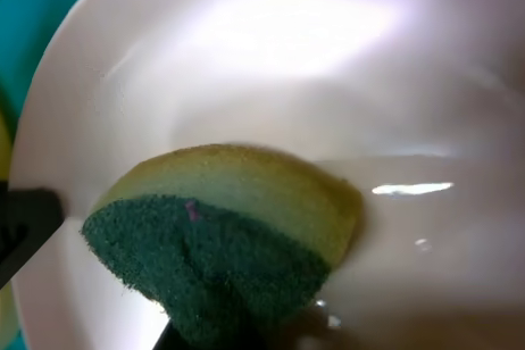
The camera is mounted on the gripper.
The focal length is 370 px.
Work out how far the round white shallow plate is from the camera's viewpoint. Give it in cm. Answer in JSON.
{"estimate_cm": 7.0}
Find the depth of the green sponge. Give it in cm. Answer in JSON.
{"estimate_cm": 7.1}
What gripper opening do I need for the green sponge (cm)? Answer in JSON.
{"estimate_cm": 4.7}
